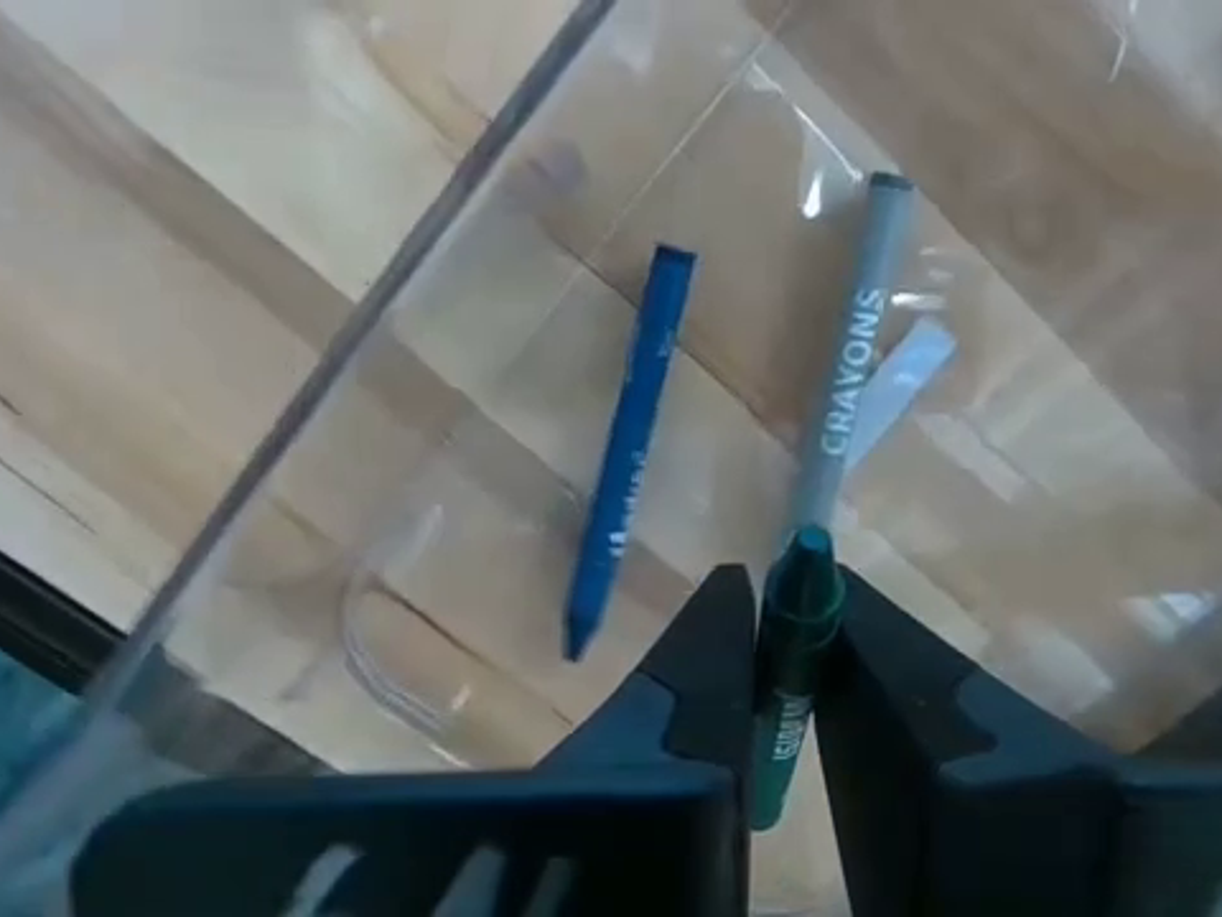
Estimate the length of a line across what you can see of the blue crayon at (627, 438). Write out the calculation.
Physical size ≈ 9.1 cm
Edges: (572, 661), (676, 248)
Apparent size = √((676 - 572)² + (661 - 248)²) = 426 px
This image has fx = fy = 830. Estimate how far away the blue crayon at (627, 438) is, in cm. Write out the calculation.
Distance from the camera = focal length · physical size / apparent size = 830 · 9.1 / 426 = 17.7 cm
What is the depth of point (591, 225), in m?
0.156
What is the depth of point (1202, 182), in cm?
15.4
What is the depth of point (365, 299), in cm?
15.9
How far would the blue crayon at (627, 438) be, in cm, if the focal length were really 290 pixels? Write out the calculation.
Distance from the camera = focal length · physical size / apparent size = 290 · 9.1 / 426 = 6.2 cm
